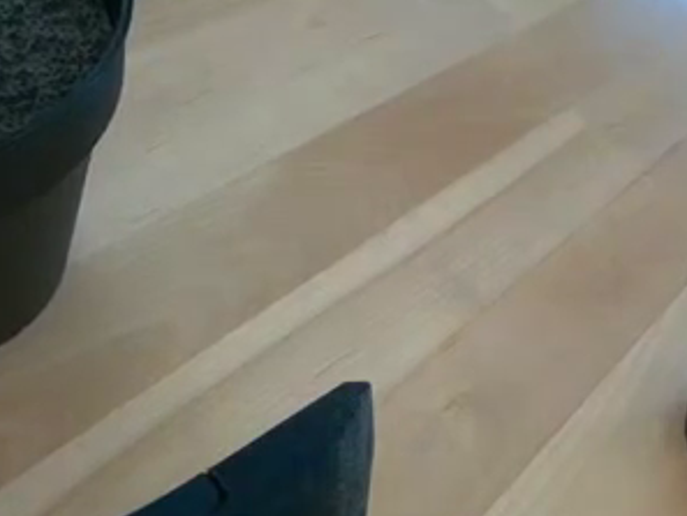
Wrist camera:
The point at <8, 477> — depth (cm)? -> 20.9
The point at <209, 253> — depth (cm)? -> 26.2
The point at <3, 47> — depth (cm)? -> 18.2
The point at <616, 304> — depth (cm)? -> 29.0
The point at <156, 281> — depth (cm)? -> 25.2
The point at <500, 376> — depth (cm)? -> 25.9
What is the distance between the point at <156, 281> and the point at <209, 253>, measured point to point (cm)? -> 2.0
